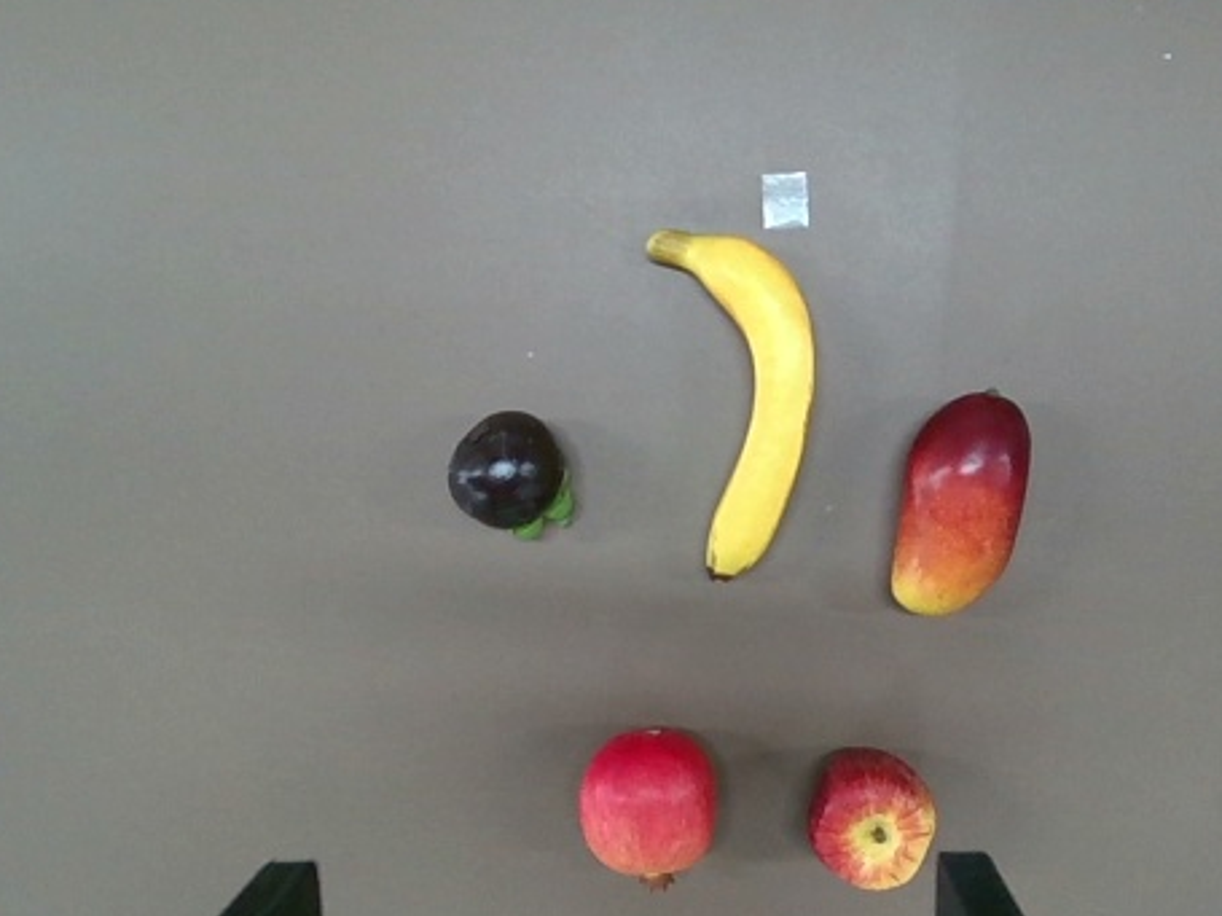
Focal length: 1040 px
How wide must the gripper open to fit around the apple located at <874, 812>? Measure in cm.
6.3 cm

Work out how far the long yellow banana located at <737, 272> is from the camera's viewpoint. Measure in cm.
54.1 cm

